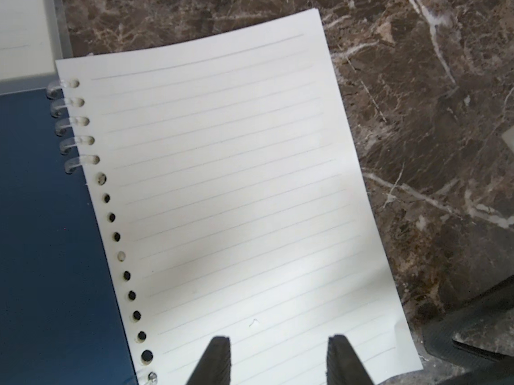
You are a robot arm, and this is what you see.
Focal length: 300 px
Query: How far must the arm move sideways so the gripper is aligned with the page at x=237, y=224?
[a] 2.3 centimetres to the right [b] 2.3 centimetres to the left
Result: [b] 2.3 centimetres to the left
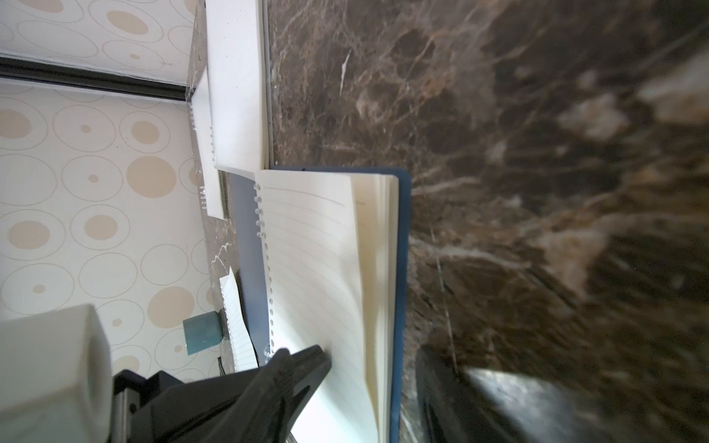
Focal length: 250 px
Query: How far must the arm move sideways so the gripper is aligned with the blue cover at x=245, y=217?
[a] 13.2 centimetres to the left [b] 13.2 centimetres to the right
Result: [a] 13.2 centimetres to the left
